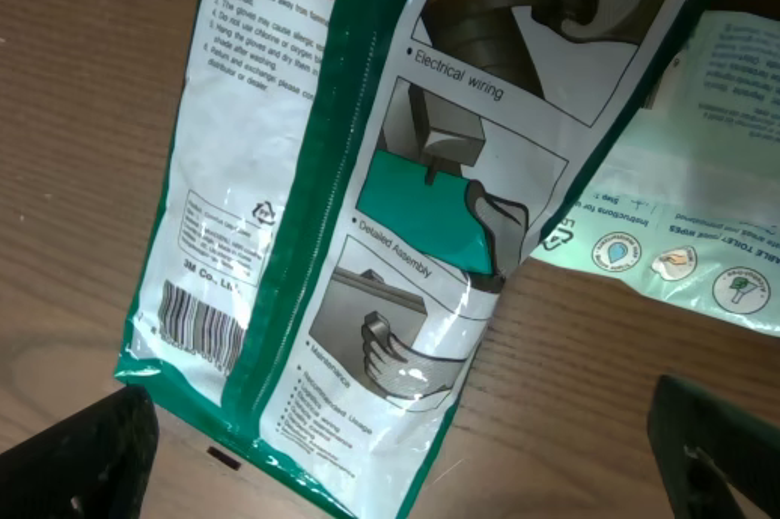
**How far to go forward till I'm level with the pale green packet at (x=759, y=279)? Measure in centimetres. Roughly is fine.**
4 cm

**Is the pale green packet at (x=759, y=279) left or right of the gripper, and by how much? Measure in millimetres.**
right 98 mm

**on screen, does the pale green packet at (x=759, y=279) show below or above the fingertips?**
above

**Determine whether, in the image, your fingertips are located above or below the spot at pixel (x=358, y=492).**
above

